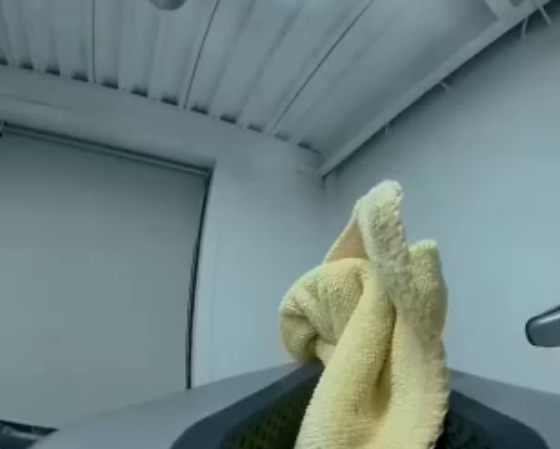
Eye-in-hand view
1. If I'm looking through this camera, how far away is point (x=242, y=104)?
Options: 2.1 metres | 4.5 metres | 0.5 metres | 1.0 metres
2.1 metres
2. Which is farther out, point (x=406, y=8) or point (x=191, y=359)?
Options: point (x=406, y=8) | point (x=191, y=359)
point (x=191, y=359)
3. For this image, determine the depth of point (x=546, y=0).
Options: 1.4 metres | 0.7 metres | 2.8 metres
0.7 metres
4. between point (x=291, y=259) and point (x=517, y=146) which is further from camera
Options: point (x=291, y=259) | point (x=517, y=146)
point (x=291, y=259)
5. Find the distance between point (x=219, y=353) and the camera.
Options: 1.8 metres | 2.9 metres
1.8 metres
